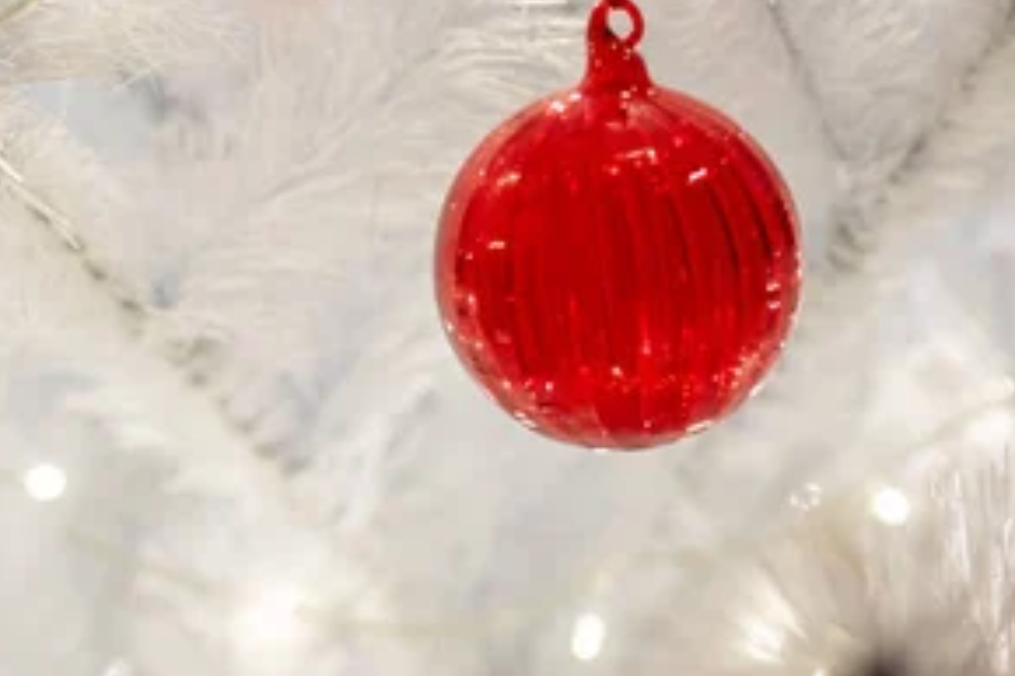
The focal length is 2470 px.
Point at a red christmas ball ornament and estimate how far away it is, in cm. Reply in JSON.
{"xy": [617, 257], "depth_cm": 57.9}
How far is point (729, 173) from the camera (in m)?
0.59
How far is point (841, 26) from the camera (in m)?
0.76
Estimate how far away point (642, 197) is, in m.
0.58
